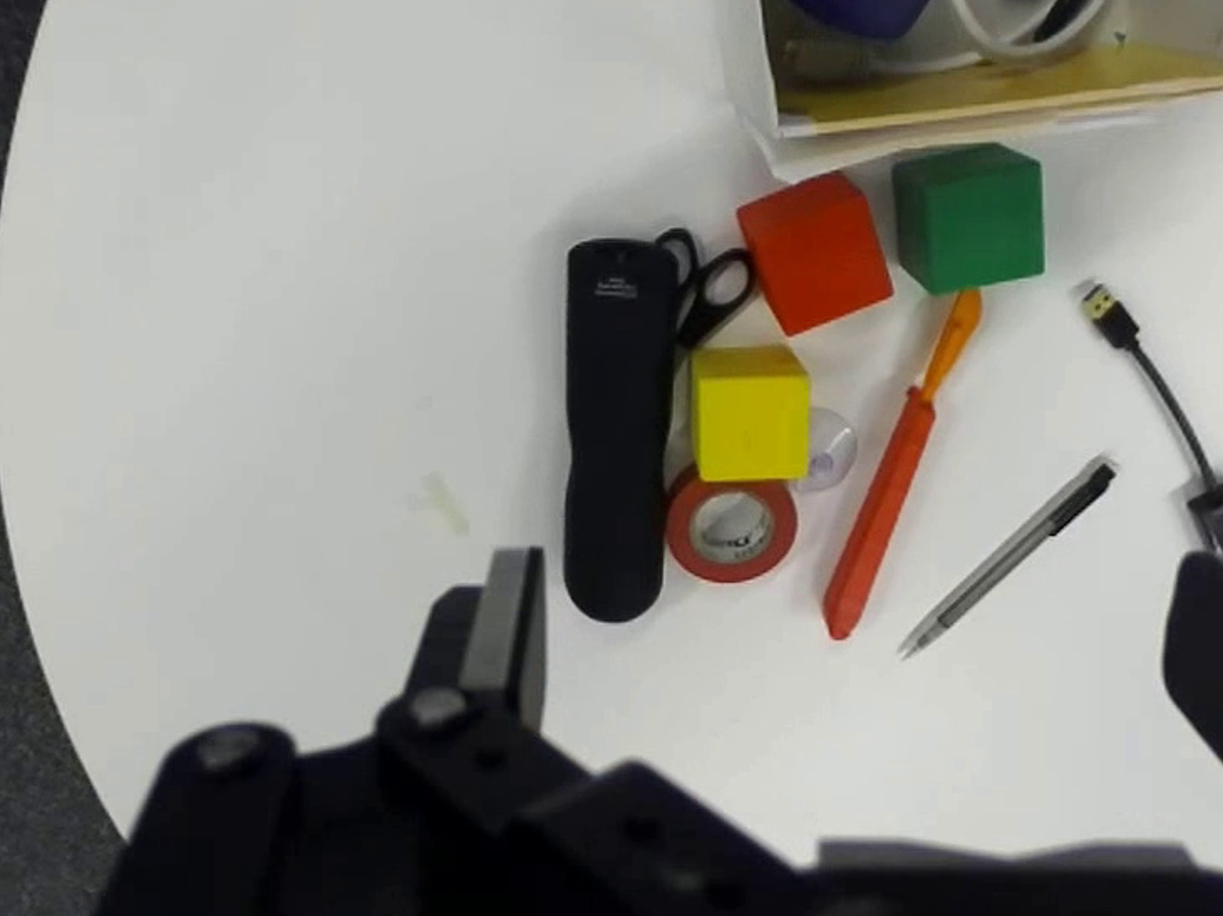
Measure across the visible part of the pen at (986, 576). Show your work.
Real size ≈ 15.0 cm
Edge pixels: (899, 656), (1111, 464)
Apparent size = √((1111 − 899)² + (656 − 464)²) = 286 px
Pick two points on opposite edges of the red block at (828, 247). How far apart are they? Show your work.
Real size ≈ 5.1 cm
Edge pixels: (758, 272), (875, 231)
Apparent size = √((875 − 758)² + (272 − 231)²) = 124 px
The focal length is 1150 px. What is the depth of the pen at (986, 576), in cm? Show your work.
Distance from the camera = focal length × real size / apparent size = 1150 × 15.0 / 286 = 60.3 cm
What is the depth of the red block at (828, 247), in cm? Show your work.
Distance from the camera = focal length × real size / apparent size = 1150 × 5.1 / 124 = 47.3 cm
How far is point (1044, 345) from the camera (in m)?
0.558
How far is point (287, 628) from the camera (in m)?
0.597
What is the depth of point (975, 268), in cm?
48.8
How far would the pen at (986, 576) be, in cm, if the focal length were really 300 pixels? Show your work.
Distance from the camera = focal length × real size / apparent size = 300 × 15.0 / 286 = 15.7 cm
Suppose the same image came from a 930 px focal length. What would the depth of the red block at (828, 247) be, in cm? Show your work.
Distance from the camera = focal length × real size / apparent size = 930 × 5.1 / 124 = 38.2 cm
